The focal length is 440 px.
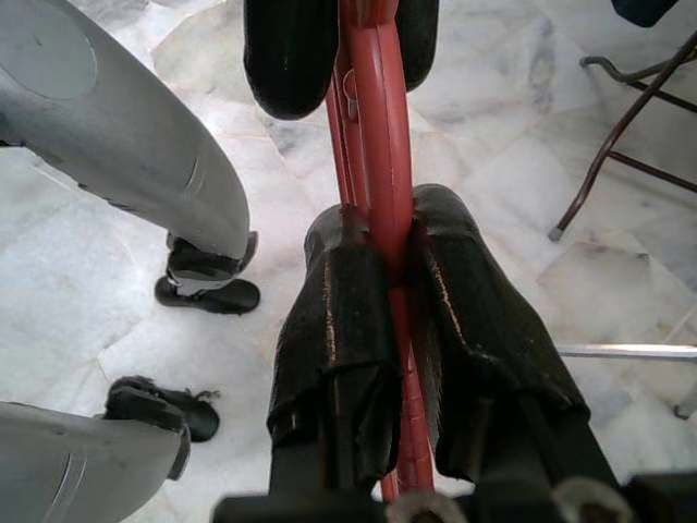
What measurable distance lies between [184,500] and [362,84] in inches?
30.01

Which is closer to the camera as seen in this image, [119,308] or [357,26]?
[357,26]

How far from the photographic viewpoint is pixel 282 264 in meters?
0.823

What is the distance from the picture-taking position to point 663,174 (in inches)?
36.63

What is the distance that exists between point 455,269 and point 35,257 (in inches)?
35.40

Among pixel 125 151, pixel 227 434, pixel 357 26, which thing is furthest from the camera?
pixel 227 434

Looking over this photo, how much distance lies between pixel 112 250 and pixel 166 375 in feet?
0.823

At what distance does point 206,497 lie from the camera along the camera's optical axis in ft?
2.188

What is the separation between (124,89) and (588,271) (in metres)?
0.996

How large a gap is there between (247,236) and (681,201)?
1.159 metres

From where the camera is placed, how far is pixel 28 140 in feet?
0.747

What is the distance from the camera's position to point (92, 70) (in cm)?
22.5

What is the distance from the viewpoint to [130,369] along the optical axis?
0.713 meters

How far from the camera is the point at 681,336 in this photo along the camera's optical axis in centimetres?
95.2

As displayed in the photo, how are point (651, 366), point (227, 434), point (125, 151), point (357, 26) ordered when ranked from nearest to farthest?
point (357, 26) < point (125, 151) < point (227, 434) < point (651, 366)

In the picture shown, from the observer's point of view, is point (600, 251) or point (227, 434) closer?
point (227, 434)

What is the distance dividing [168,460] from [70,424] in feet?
0.390

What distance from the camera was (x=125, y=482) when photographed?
32.6 centimetres

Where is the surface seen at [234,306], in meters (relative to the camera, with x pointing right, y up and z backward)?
(-0.201, -0.093, -0.747)

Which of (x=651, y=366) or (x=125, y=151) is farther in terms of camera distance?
(x=651, y=366)

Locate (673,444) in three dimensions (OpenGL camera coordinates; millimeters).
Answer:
(655, -389, -871)

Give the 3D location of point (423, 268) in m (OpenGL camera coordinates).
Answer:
(0.012, -0.002, -0.069)

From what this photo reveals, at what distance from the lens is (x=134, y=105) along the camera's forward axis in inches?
9.74
